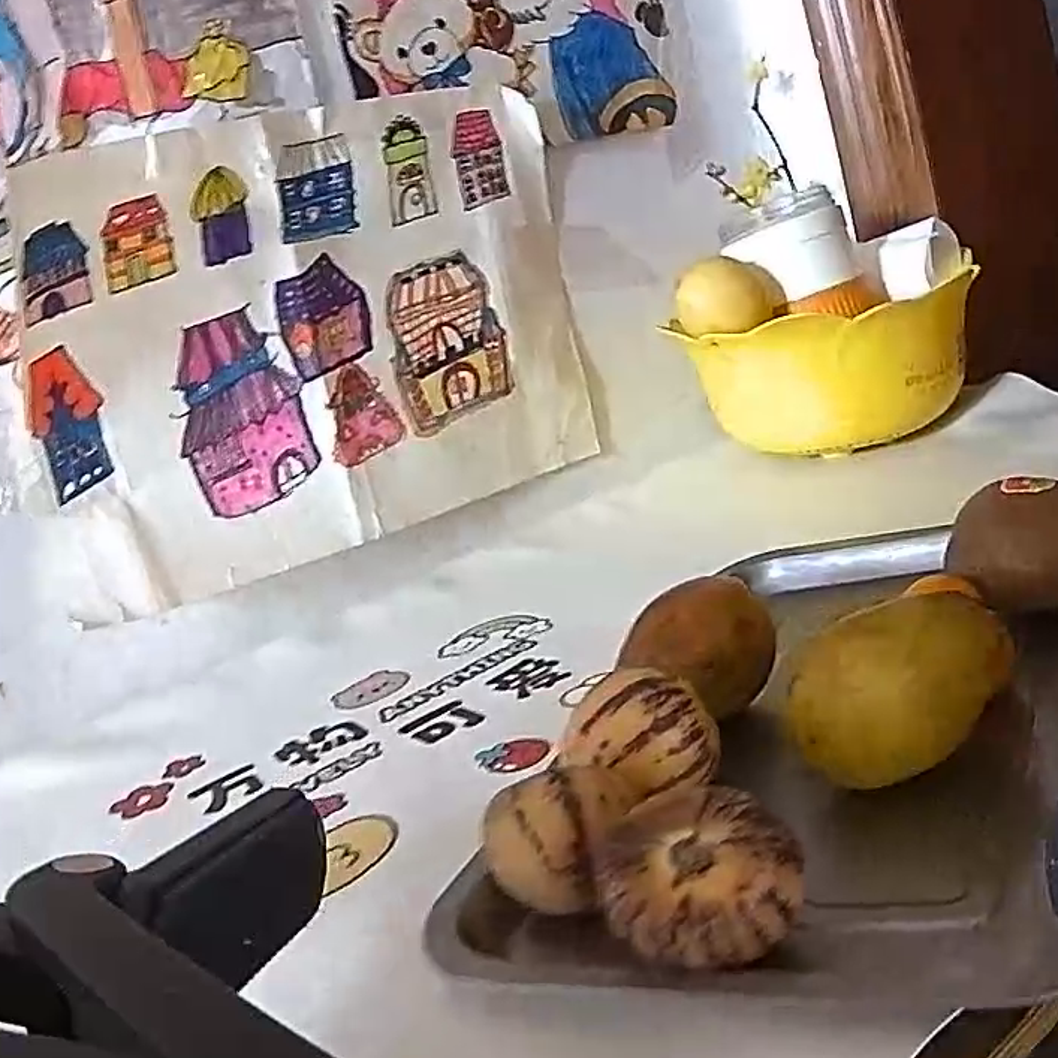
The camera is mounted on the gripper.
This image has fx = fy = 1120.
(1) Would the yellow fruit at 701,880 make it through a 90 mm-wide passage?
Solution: yes
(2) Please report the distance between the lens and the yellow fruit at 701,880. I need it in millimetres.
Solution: 262
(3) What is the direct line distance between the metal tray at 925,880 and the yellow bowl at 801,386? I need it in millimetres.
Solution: 418
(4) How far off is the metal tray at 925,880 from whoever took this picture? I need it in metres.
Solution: 0.290
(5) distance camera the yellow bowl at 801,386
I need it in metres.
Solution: 0.668
